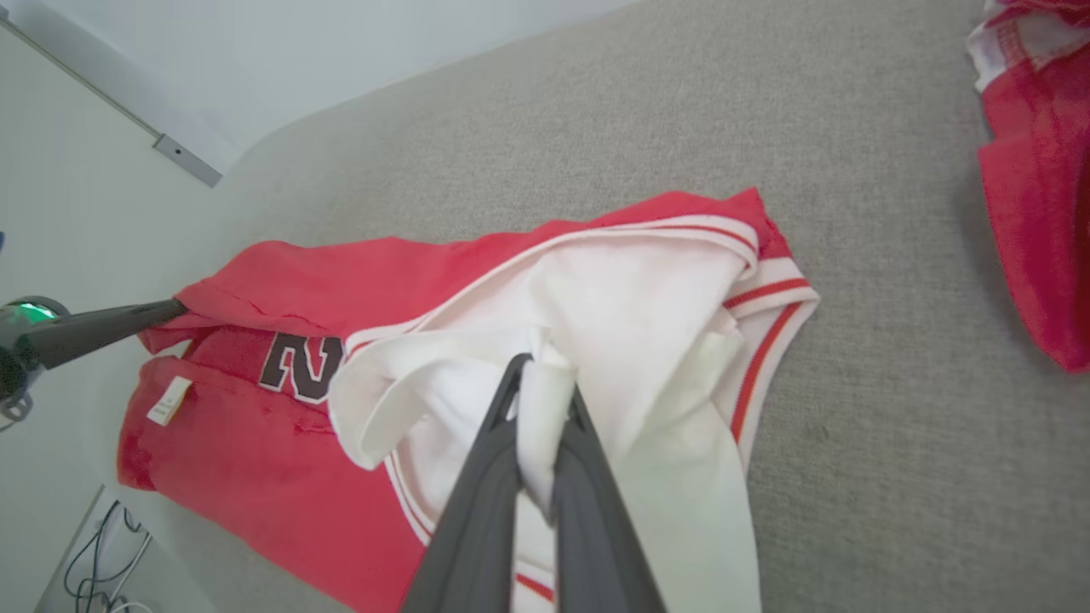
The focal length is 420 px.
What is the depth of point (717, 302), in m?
0.120
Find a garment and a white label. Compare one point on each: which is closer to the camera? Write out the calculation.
Garment: pixel (248, 456), depth: about 21.9 cm
White label: pixel (160, 414), depth: about 26.4 cm
Depths: 21.9 < 26.4
Closer: garment
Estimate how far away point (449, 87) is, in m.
0.336
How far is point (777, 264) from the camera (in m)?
0.142
